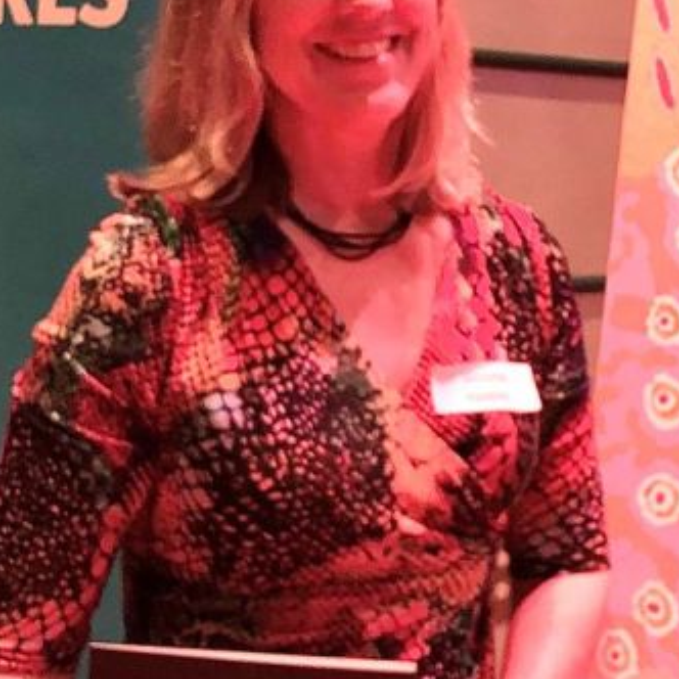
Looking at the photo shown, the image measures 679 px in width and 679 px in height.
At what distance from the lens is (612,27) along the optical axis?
263 cm

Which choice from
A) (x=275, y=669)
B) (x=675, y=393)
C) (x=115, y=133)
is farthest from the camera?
(x=115, y=133)

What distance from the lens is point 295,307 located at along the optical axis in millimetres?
1440

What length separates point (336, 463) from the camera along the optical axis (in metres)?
1.40

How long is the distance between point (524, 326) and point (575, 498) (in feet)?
0.60

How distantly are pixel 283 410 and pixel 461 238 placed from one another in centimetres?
26

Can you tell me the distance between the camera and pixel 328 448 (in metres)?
1.41

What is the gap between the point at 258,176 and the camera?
57.7 inches

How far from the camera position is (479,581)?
1.53m

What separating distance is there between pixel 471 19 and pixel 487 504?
1.07 m

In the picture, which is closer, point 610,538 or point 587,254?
point 610,538

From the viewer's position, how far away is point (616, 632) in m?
1.72

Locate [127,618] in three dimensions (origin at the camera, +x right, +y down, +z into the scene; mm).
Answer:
(-182, 240, 1513)

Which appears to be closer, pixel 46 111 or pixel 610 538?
pixel 610 538

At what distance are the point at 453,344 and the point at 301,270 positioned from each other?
147 millimetres

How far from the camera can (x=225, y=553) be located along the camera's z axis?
1401 millimetres

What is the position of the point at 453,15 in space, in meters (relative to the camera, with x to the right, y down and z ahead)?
(0.10, -0.29, 1.51)

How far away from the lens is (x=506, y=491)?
1.51 meters

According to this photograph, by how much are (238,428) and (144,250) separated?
0.16 m

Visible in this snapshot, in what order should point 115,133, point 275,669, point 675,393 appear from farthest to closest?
point 115,133, point 675,393, point 275,669

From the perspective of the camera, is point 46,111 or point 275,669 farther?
point 46,111

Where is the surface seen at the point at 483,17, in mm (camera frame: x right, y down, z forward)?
(202, -453, 2402)

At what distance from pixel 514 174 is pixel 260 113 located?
1.12m
